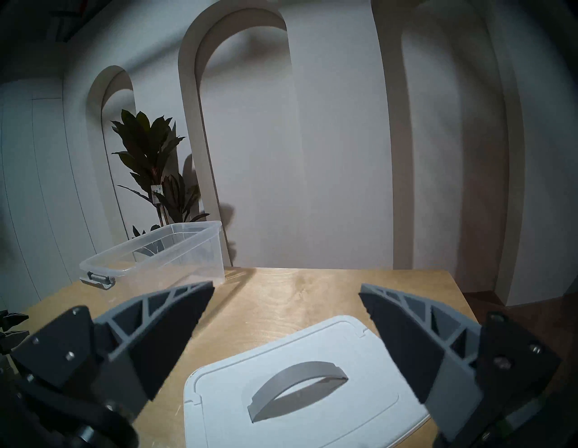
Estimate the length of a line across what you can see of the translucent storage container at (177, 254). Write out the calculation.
Physical span ≈ 29.7 cm
Edges: (83, 272), (220, 250)
Apparent span = √((220 - 83)² + (272 - 250)²) = 139 px
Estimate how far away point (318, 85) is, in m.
1.178
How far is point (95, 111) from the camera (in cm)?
185.9
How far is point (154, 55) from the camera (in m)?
1.388
